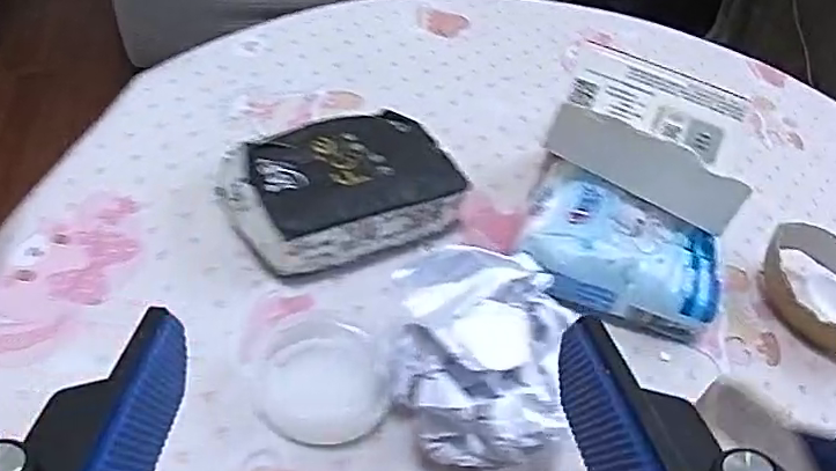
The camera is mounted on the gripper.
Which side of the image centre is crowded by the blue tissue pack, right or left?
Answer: Right.
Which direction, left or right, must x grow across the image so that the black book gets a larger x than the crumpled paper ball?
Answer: Left.
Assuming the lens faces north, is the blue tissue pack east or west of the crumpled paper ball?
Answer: East.
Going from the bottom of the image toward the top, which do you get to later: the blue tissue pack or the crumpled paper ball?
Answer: The blue tissue pack.
